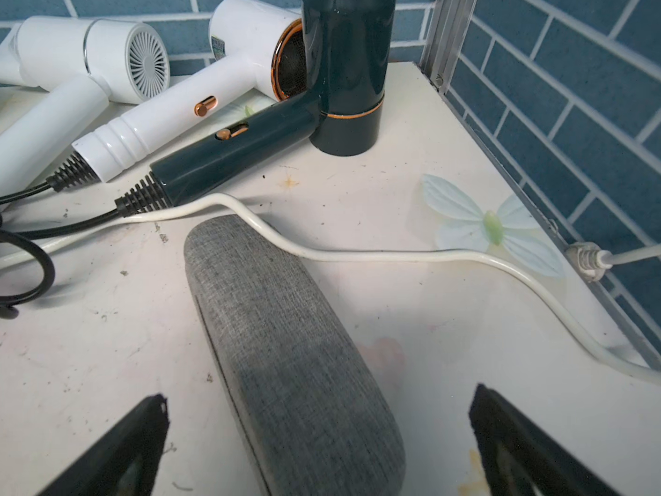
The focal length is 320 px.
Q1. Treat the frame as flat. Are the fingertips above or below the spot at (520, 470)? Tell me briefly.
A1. The fingertips appear above the spot at (520, 470) in the frame.

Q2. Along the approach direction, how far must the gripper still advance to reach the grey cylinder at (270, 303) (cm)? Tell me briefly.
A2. Approximately 6.4 cm.

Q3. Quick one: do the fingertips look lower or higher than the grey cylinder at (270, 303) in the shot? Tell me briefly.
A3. In the shot, the fingertips appear lower than the grey cylinder at (270, 303).

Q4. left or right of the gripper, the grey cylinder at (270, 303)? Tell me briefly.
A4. Should be left.

